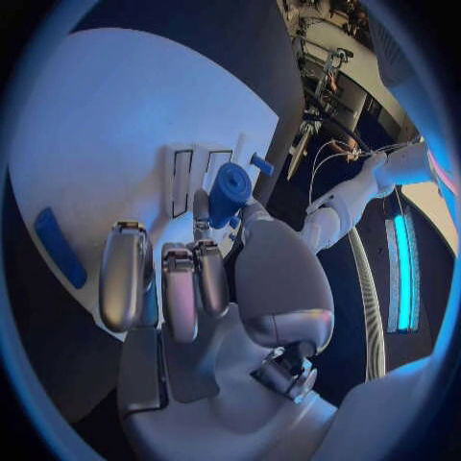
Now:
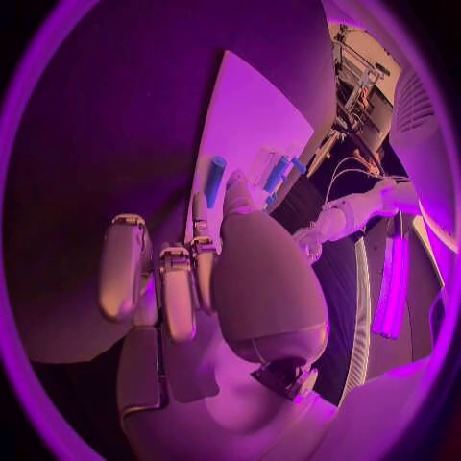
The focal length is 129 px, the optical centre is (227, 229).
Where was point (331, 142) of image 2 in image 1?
[306, 138]
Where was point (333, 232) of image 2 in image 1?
[327, 238]
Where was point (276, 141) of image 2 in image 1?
[198, 134]
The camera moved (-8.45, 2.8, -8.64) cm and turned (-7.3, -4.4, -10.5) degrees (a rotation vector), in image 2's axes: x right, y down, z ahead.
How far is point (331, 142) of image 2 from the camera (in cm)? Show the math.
Same point in image 1: (306, 138)
Lens distortion: too large to triangulate
Depth ≈ 114.0 cm
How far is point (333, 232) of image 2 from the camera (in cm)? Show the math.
Same point in image 1: (327, 238)
Lens distortion: too large to triangulate
Depth ≈ 34.0 cm
